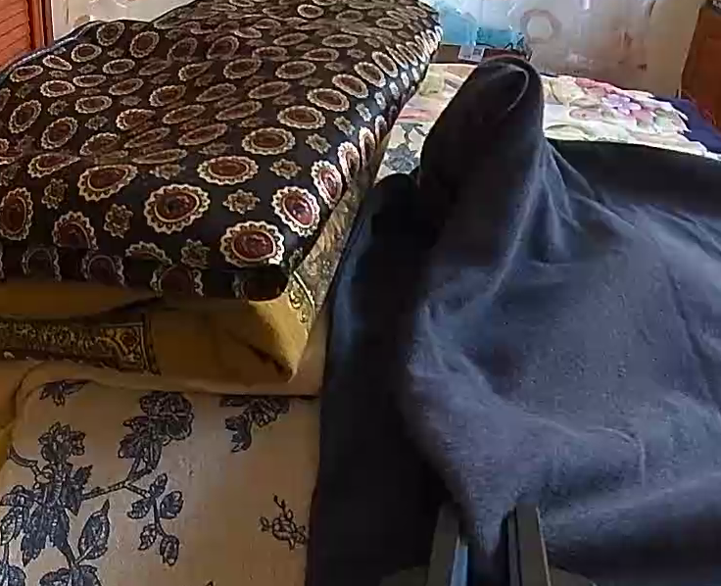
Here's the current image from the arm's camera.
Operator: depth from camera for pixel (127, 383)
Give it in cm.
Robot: Approximately 19.6 centimeters.
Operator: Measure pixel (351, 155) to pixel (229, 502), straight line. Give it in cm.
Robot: Somewhere around 11.1 centimeters.
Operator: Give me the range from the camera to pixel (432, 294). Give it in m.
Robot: Around 0.190 meters.
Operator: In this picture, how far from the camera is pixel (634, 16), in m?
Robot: Depth: 1.948 meters.
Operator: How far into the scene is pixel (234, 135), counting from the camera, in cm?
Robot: Depth: 17.6 centimeters.
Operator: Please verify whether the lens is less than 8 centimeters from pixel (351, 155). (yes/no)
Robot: No
